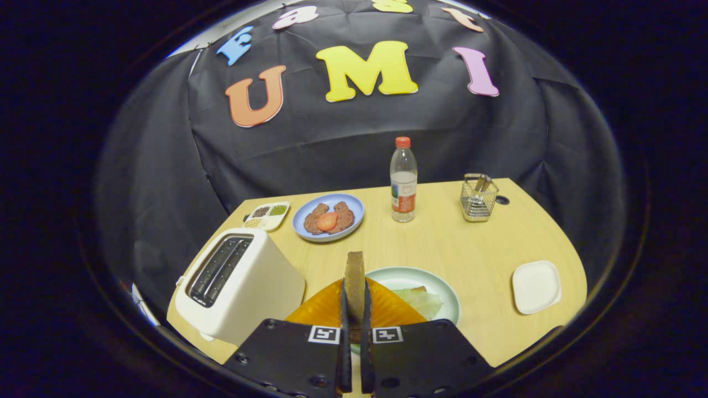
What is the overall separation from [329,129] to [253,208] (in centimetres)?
47.8

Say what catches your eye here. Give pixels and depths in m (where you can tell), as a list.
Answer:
- pale green plate (442, 287): 0.245 m
- wire holder (478, 198)
- white toaster (237, 284): 0.138 m
- white square tray (535, 286)
- water bottle (404, 179)
- blue plate (354, 213): 0.506 m

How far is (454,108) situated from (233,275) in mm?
846

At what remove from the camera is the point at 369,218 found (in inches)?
19.28

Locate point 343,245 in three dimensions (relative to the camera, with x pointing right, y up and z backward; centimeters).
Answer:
(-3.7, -11.8, -40.9)

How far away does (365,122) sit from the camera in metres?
0.633

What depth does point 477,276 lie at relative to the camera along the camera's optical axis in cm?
26.3

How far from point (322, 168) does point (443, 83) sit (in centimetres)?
67.2

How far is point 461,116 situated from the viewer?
22.01 inches

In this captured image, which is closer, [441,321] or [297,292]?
[441,321]

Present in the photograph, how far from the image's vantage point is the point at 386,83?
20.89 inches

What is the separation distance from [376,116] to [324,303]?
0.696m

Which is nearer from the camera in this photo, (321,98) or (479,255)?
(479,255)

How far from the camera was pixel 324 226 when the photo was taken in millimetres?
455

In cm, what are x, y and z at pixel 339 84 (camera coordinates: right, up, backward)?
(-7.6, 53.2, -54.6)

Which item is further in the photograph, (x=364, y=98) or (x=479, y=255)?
(x=364, y=98)

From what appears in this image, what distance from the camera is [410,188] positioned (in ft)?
1.298

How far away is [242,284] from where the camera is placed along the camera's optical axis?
0.144 m
